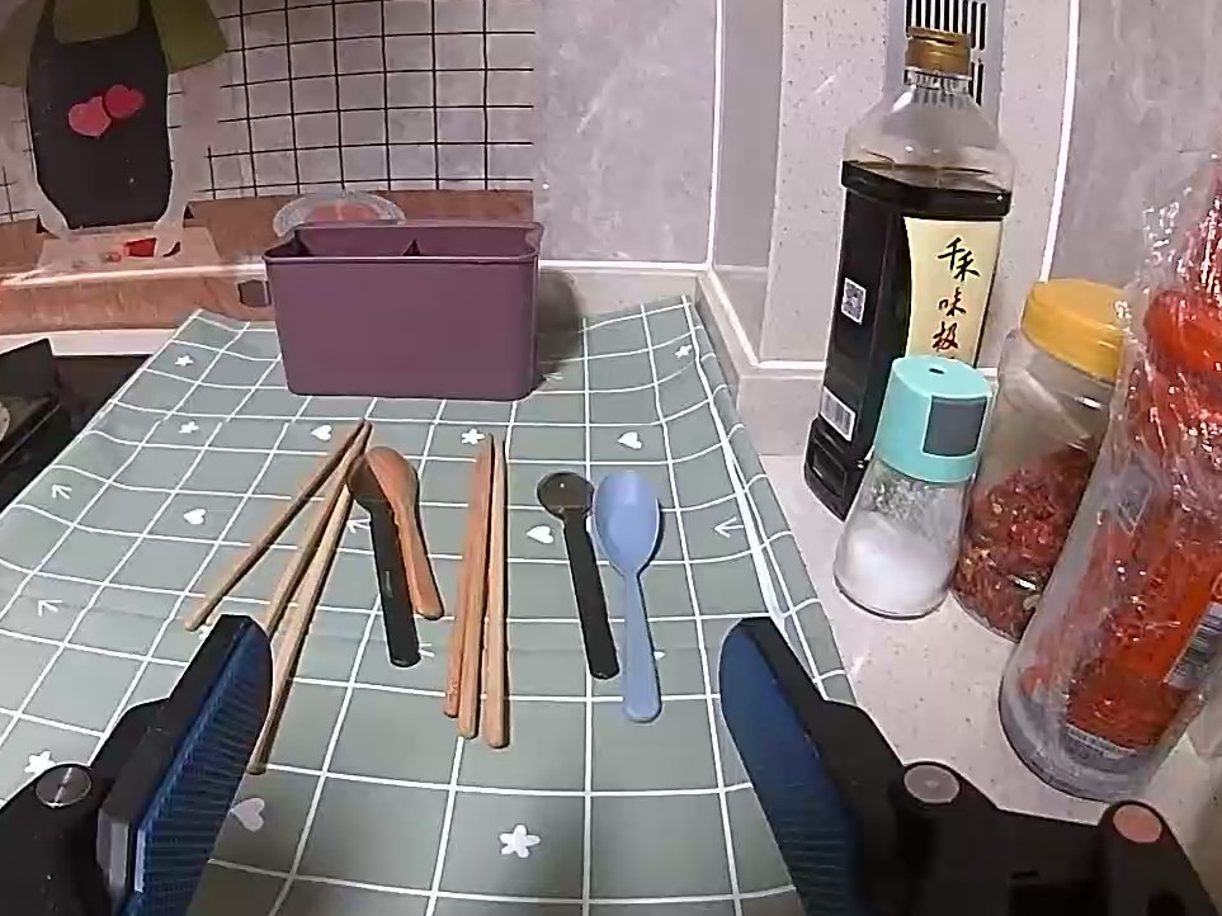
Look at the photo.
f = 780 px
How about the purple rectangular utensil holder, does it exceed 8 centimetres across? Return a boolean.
True

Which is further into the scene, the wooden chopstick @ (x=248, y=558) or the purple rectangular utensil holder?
The purple rectangular utensil holder.

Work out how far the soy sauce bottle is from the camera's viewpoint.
31.9 centimetres.

